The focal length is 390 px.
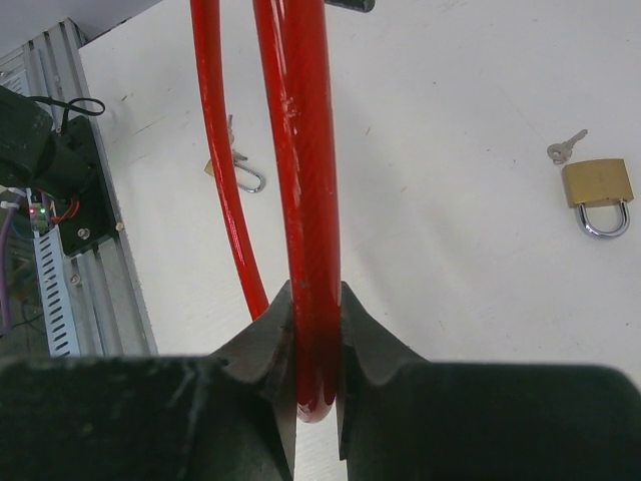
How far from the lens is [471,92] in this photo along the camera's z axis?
413mm

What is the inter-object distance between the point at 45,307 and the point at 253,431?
51.8 cm

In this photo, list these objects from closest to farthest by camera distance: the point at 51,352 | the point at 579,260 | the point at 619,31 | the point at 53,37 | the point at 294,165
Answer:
the point at 294,165 → the point at 579,260 → the point at 619,31 → the point at 51,352 → the point at 53,37

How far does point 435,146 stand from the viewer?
1.324 ft

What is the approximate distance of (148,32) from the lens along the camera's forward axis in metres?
0.559

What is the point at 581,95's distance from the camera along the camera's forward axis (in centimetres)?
38.5

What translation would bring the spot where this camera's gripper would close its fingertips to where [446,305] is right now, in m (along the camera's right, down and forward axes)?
(0.114, 0.039, 0.205)

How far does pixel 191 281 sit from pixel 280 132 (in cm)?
37.6

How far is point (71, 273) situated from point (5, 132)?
0.168 metres

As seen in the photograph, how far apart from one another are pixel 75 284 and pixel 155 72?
299 mm

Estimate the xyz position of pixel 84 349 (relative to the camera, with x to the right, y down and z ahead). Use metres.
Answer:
(-0.264, 0.118, 0.429)

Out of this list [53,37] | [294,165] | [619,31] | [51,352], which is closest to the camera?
[294,165]

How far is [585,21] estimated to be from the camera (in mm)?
408

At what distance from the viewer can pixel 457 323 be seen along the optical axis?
34.8cm

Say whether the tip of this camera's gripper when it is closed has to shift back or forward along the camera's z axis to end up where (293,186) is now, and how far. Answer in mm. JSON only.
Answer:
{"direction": "back", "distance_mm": 70}

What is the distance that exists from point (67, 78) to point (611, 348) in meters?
0.741

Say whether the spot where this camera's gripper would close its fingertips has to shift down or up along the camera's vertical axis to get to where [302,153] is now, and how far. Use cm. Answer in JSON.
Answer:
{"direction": "up", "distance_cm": 3.5}

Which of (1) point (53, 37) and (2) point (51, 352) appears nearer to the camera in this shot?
(2) point (51, 352)

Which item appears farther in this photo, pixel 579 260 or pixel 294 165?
pixel 579 260

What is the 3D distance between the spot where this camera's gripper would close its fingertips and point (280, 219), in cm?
27.6

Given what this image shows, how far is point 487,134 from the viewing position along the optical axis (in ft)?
1.294

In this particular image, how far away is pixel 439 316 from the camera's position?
13.89 inches

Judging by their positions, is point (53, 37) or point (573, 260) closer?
point (573, 260)

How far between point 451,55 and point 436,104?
0.215 feet

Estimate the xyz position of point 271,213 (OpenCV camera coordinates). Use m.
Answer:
(-0.054, -0.032, 0.424)

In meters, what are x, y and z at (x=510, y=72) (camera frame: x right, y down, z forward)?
(0.200, -0.181, 0.410)

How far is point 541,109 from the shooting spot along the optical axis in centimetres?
39.0
